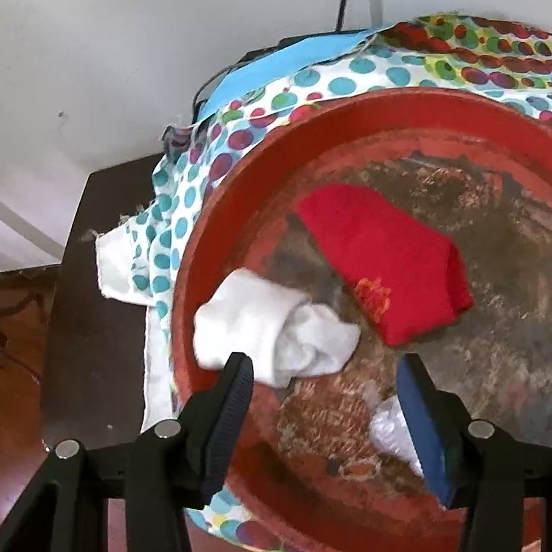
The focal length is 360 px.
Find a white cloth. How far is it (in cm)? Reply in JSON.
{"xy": [293, 336], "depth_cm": 17.7}
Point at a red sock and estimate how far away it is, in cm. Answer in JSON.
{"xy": [402, 269], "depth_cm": 17.0}
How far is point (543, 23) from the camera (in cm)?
29.3
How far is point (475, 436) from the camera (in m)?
0.072
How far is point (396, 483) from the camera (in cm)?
17.0
